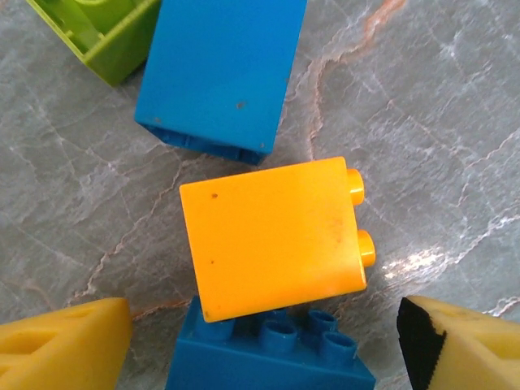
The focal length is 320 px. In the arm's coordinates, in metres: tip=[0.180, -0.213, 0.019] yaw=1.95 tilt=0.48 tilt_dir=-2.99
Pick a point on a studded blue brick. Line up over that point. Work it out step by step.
Studded blue brick: pixel (272, 353)
Going straight down, the gripper lands at: (260, 314)
Error right in the image ~ 0.001 m
Error up in the image ~ -0.003 m
Image right, in the arm's axes = (cos(yaw), sin(yaw)) = (cos(1.95), sin(1.95)) = (-0.370, 0.929)
Image up, in the arm's axes = (-sin(yaw), cos(yaw)) = (-0.929, -0.370)
Move = error right * image right + error up * image up = 0.001 * (-0.370, 0.929) + (-0.003) * (-0.929, -0.370) = (0.002, 0.002) m
New position = tip + move = (0.180, -0.213) + (0.002, 0.002) = (0.182, -0.211) m
Length of the move = sqrt(0.002**2 + 0.002**2) = 0.003 m
Already lined up (within 0.02 m)? 0.003 < 0.02, so yes
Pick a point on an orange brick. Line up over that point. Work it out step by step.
Orange brick: pixel (272, 239)
Going straight down, the gripper lands at: (260, 314)
Error right in the image ~ 0.001 m
Error up in the image ~ 0.024 m
Image right, in the arm's axes = (cos(yaw), sin(yaw)) = (cos(1.95), sin(1.95)) = (-0.370, 0.929)
Image up, in the arm's axes = (-sin(yaw), cos(yaw)) = (-0.929, -0.370)
Move = error right * image right + error up * image up = 0.001 * (-0.370, 0.929) + 0.024 * (-0.929, -0.370) = (-0.023, -0.008) m
New position = tip + move = (0.180, -0.213) + (-0.023, -0.008) = (0.157, -0.221) m
Length of the move = sqrt((-0.023)**2 + (-0.008)**2) = 0.024 m
Already lined up (within 0.02 m)? 0.024 >= 0.02, so no
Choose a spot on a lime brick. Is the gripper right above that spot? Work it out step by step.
Lime brick: pixel (93, 33)
Going straight down, the gripper lands at: (260, 314)
Error right in the image ~ -0.043 m
Error up in the image ~ 0.078 m
Image right, in the arm's axes = (cos(yaw), sin(yaw)) = (cos(1.95), sin(1.95)) = (-0.370, 0.929)
Image up, in the arm's axes = (-sin(yaw), cos(yaw)) = (-0.929, -0.370)
Move = error right * image right + error up * image up = -0.043 * (-0.370, 0.929) + 0.078 * (-0.929, -0.370) = (-0.057, -0.069) m
New position = tip + move = (0.180, -0.213) + (-0.057, -0.069) = (0.123, -0.282) m
Length of the move = sqrt((-0.057)**2 + (-0.069)**2) = 0.089 m
Lined up (within 0.02 m)? 0.089 >= 0.02, so no
